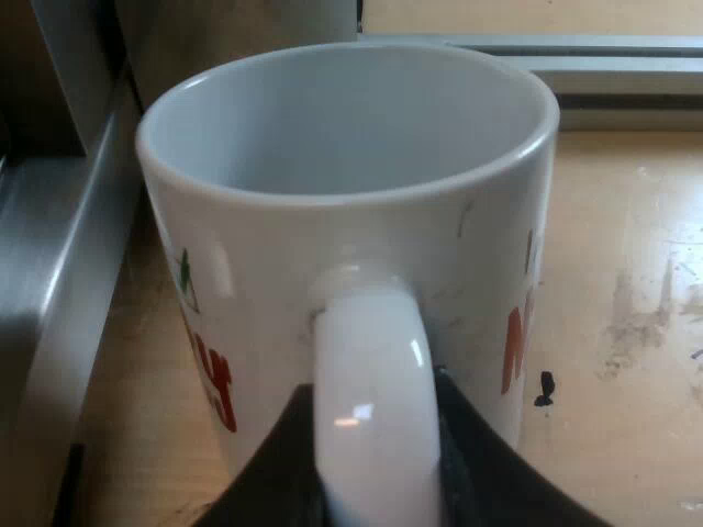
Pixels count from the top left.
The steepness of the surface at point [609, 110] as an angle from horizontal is 83°.
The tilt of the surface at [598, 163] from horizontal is 0°.
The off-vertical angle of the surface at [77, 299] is 4°.
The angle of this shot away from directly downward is 43°.
